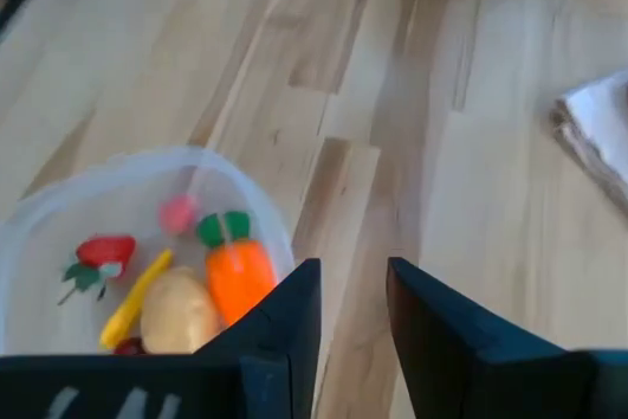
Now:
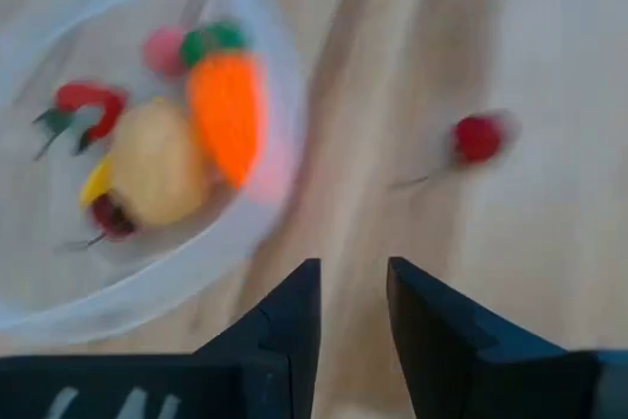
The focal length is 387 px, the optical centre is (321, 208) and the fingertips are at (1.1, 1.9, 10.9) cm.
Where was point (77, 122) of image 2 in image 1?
[101, 275]
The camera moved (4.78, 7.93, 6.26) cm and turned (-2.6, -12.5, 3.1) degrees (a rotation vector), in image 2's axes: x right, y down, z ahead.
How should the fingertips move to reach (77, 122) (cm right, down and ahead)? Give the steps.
Same point in image 1: (101, 275)
Lens distortion: small
With the camera's turn undone = (101, 275) rotated by (2.6, 12.5, -3.1) degrees = (206, 260)
Disparity in y = 260 − 122 = 138 px
Pixels from centre = 260 − 208 = 52 px
Depth = (focal length × move down − pixels from centre × move ahead) / disparity = (387 × 7.93 − 52 × 6.26) / 138 = (3068.91 − 325.52) / 138 = 2743.39 / 138 = 19.9 cm
Right of the camera ≈ -12.7 cm
Down from the camera ≈ -4.5 cm
Offset = (right, down, depth) − fingertips = (-12.7, -4.5, 19.9) − (1.1, 1.9, 10.9) = (-13.8, -6.4, 9.0) cm
Between the fingers? no
